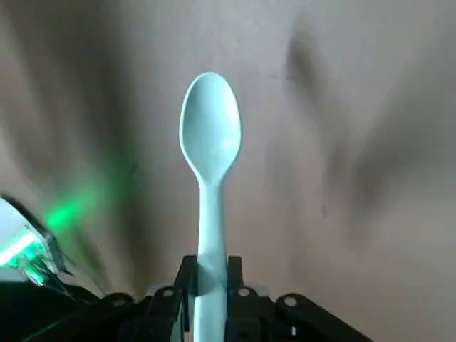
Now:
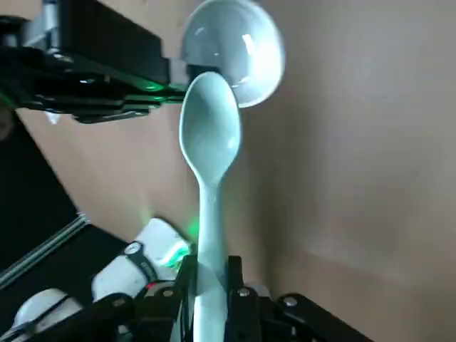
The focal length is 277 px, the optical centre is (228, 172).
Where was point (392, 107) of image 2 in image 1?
[309, 104]
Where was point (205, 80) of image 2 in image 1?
moved
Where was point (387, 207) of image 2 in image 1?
[283, 256]
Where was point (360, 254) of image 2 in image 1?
hidden
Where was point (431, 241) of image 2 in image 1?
[332, 308]
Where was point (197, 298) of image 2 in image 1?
moved
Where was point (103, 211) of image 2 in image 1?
out of view
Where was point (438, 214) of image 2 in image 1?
[348, 280]
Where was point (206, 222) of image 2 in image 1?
moved
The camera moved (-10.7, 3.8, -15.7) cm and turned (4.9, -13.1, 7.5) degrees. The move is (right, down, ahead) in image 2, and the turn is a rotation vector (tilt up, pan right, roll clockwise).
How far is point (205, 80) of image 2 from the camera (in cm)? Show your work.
In image 1: it moved, so can't triangulate
Estimated depth ≈ 18.7 cm
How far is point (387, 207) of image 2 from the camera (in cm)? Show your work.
In image 1: (283, 256)
Lens distortion: small
Corrected for the turn = (283, 256) rotated by (-4.9, 13.1, -7.5) degrees = (370, 278)
Disparity in y = 278 - 207 = 71 px
Pixels from centre = 278 - 172 = 106 px
Depth = (focal length * move down - pixels from centre * move ahead) / disparity = (277 * 3.8 - 106 * (-15.7)) / 71 = (1052.6 - (-1664.2)) / 71 = 2716.8 / 71 = 38.3 cm
